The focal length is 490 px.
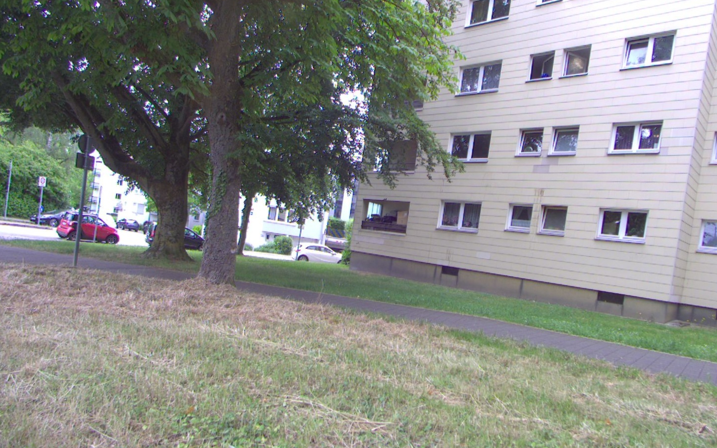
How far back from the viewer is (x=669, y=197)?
46.3 ft

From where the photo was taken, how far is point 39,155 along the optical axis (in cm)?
4346

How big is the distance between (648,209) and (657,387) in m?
10.6

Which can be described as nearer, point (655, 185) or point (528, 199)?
point (655, 185)

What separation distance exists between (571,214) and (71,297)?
14.4m

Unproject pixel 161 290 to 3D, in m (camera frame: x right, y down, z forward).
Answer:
(-3.29, 1.08, 8.27)

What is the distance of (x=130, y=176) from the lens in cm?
1596

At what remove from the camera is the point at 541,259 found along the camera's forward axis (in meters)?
16.6

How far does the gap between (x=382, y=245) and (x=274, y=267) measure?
4.82 metres

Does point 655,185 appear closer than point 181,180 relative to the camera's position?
Yes

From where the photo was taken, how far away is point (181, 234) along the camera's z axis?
54.1ft

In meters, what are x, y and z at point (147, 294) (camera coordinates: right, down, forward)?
(-3.14, 1.02, 7.41)

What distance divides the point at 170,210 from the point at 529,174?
12366 mm

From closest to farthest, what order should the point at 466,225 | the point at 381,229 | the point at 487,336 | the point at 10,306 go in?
the point at 10,306
the point at 487,336
the point at 466,225
the point at 381,229

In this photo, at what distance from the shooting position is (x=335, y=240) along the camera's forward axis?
163ft

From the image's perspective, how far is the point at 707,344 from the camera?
1042 centimetres

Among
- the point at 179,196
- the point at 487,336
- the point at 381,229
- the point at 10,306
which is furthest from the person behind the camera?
the point at 381,229

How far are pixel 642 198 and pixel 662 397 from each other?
11400 millimetres

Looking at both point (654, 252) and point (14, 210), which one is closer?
point (654, 252)

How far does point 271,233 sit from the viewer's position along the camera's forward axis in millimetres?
49101

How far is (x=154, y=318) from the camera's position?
598 centimetres

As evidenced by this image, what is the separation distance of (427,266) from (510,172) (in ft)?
16.2

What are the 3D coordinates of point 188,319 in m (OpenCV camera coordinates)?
(-2.09, 1.13, 6.03)
